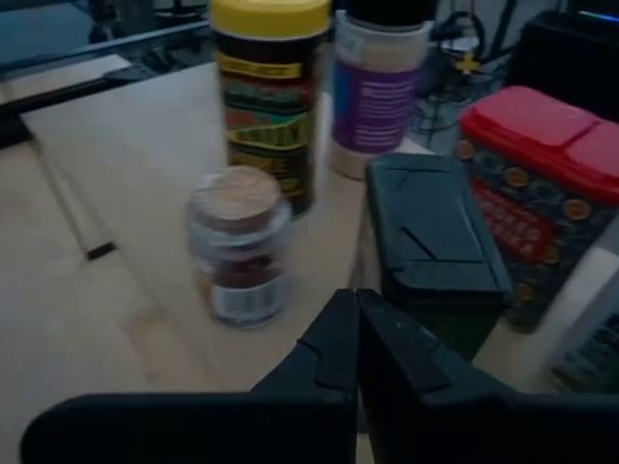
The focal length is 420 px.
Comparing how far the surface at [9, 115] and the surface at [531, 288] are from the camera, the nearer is the surface at [531, 288].
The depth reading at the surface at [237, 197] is 146 mm.
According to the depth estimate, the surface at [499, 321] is 184 mm from the camera.
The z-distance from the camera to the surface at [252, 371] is 162 mm.
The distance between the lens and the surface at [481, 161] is 154 mm.
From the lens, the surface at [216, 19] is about 162 mm away.
